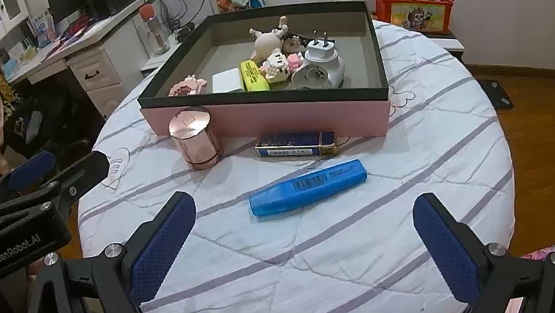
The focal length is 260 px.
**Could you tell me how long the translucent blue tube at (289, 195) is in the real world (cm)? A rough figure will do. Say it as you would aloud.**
ten centimetres

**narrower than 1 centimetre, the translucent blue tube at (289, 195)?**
no

